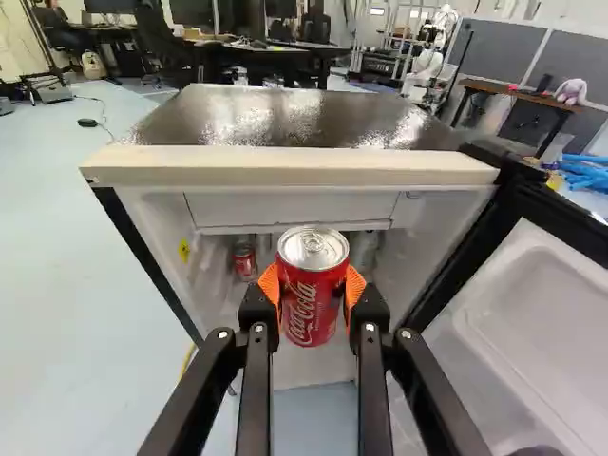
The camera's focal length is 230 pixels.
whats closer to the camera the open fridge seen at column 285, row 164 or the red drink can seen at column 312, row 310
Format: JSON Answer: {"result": "red drink can"}
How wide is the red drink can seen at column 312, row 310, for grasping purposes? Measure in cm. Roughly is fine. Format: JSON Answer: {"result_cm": 3}
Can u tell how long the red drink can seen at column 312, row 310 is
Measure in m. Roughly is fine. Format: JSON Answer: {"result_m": 0.08}
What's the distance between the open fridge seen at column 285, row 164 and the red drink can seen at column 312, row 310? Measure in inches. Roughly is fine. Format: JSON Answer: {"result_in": 6}
